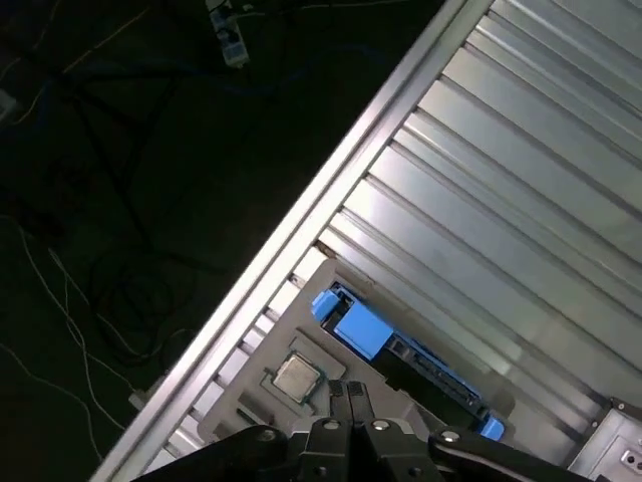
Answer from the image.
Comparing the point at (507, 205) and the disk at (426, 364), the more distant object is the point at (507, 205).
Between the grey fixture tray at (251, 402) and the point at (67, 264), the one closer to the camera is the grey fixture tray at (251, 402).
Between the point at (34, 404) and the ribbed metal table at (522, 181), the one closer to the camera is the ribbed metal table at (522, 181).
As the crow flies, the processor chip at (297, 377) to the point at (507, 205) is 0.250 m.
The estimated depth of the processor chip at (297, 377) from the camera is 0.351 m.
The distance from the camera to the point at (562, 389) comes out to 0.361 m.
